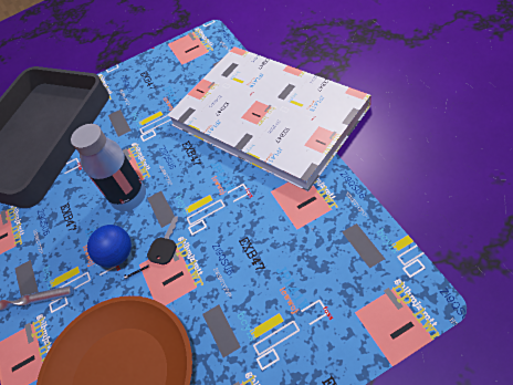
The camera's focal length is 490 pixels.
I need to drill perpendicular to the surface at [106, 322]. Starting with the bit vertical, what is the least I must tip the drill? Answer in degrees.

approximately 29°

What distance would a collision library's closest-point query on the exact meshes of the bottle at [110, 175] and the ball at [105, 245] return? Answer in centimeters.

approximately 3.2 cm

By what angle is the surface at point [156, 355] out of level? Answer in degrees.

approximately 0°

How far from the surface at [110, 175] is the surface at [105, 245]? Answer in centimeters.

approximately 7.0 cm

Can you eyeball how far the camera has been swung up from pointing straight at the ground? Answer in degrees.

approximately 35°

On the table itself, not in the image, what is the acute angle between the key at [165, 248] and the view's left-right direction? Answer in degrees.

approximately 72°

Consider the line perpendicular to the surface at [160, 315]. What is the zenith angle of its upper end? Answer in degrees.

approximately 34°

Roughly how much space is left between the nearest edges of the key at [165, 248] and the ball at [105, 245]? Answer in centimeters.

approximately 1.7 cm

